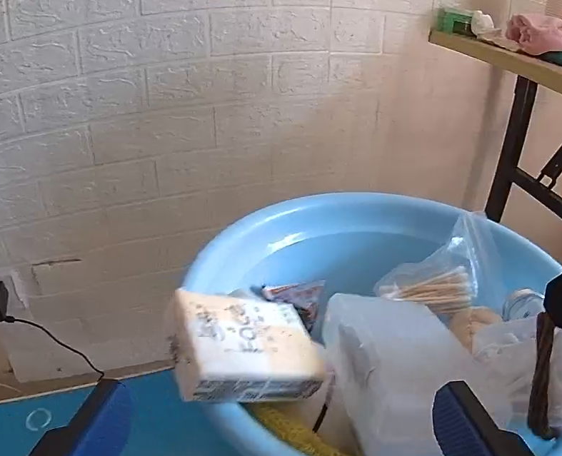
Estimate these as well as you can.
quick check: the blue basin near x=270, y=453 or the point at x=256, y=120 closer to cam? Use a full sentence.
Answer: Measured from the camera, the closer of the blue basin near x=270, y=453 and the point at x=256, y=120 is the blue basin near x=270, y=453.
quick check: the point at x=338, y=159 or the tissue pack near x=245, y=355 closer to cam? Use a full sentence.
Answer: Measured from the camera, the closer of the point at x=338, y=159 and the tissue pack near x=245, y=355 is the tissue pack near x=245, y=355.
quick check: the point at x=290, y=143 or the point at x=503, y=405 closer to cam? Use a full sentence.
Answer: Measured from the camera, the closer of the point at x=290, y=143 and the point at x=503, y=405 is the point at x=503, y=405.
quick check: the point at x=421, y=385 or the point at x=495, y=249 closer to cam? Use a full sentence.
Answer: Measured from the camera, the closer of the point at x=421, y=385 and the point at x=495, y=249 is the point at x=421, y=385.
